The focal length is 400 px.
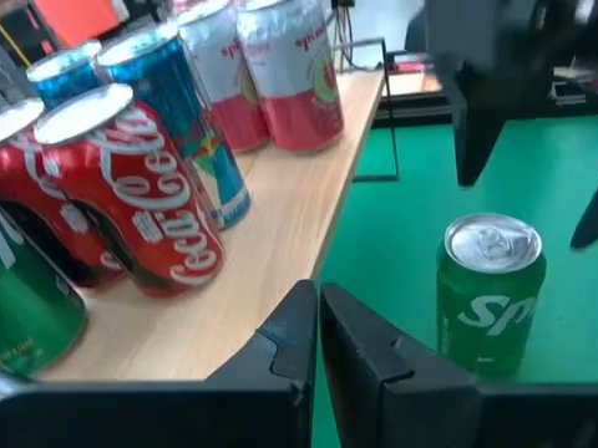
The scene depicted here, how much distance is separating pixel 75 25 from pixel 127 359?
5.353 meters

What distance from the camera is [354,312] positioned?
0.085 meters

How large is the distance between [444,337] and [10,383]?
0.942ft

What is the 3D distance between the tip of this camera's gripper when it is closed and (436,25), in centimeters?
13.3

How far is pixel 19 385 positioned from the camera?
19.7 cm

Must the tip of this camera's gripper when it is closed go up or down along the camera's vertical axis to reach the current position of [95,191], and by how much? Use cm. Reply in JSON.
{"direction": "up", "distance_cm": 3.7}

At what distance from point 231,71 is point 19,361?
0.823 feet

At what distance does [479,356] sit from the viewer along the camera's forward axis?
299 millimetres

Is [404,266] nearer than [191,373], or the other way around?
[191,373]

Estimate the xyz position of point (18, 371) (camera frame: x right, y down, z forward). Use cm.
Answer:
(-16.5, 8.7, 22.6)

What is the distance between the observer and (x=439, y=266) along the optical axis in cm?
28.1

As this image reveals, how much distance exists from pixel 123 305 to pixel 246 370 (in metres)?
0.237

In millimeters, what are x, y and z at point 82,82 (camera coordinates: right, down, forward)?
(-136, -89, 247)

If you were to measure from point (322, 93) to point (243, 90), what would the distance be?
0.226 ft

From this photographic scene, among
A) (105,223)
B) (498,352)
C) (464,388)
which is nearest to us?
(464,388)

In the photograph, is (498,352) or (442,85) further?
(498,352)

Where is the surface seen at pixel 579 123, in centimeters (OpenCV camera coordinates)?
(35.1, -12.6, 52.0)

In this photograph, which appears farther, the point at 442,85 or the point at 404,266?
the point at 404,266

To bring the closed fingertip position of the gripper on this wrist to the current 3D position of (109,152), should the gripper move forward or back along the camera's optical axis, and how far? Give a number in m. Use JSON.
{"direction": "forward", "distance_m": 0.081}

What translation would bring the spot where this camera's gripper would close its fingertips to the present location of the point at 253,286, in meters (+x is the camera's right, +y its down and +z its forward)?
(-0.034, 0.020, 0.143)

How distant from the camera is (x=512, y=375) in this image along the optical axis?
1.047 feet

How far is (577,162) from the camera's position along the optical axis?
1.547ft

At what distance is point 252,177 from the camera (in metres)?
0.344

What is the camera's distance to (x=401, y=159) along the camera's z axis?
0.556 meters

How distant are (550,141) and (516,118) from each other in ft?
0.213

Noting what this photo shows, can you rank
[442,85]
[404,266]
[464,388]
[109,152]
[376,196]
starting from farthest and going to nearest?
[376,196]
[404,266]
[442,85]
[109,152]
[464,388]

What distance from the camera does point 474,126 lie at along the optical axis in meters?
0.242
